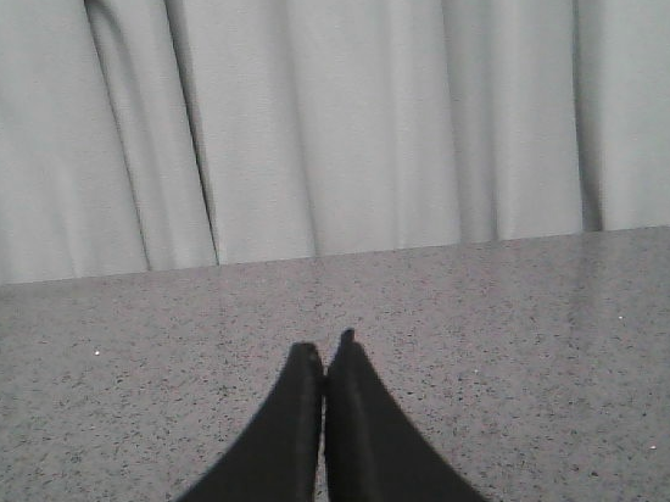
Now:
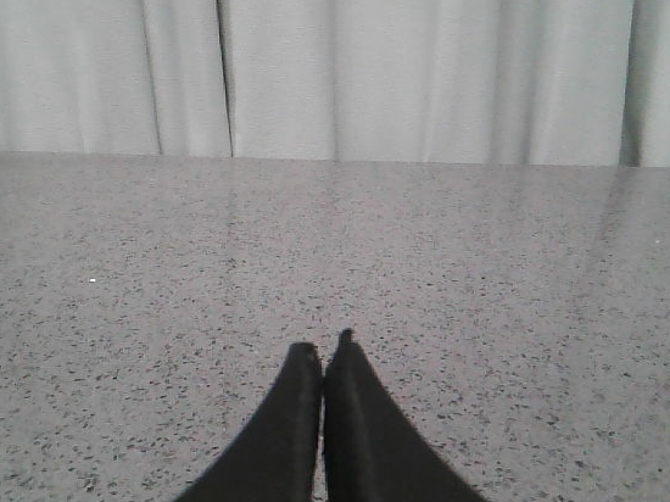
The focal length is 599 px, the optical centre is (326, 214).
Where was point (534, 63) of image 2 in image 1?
[489, 148]
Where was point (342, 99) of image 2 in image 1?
[316, 198]
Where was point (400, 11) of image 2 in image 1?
[359, 116]
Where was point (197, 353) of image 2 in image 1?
hidden
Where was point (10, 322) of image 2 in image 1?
[19, 482]
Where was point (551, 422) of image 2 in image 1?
out of view
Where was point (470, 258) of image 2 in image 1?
[449, 354]
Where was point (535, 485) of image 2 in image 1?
out of view
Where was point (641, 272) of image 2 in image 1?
[608, 350]
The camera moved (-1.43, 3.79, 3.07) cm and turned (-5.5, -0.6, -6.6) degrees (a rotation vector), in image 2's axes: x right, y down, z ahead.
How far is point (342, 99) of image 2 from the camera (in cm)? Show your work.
Same point in image 1: (316, 198)
Lens distortion: small
Corrected for the turn = (316, 198) rotated by (5.5, 0.6, 6.6) degrees = (327, 140)
Shift in y = 140 - 99 = 41 px
Pixels from centre = 140 - 214 = -74 px
Depth = (focal length * move down - pixels from centre * move ahead) / shift = (599 * 3.79 - (-74) * 3.07) / 41 = (2270.21 - (-227.18)) / 41 = 2497.39 / 41 = 60.9 cm
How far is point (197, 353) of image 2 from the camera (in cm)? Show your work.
Same point in image 1: hidden, so can't triangulate
Depth by eye: about 28.9 cm
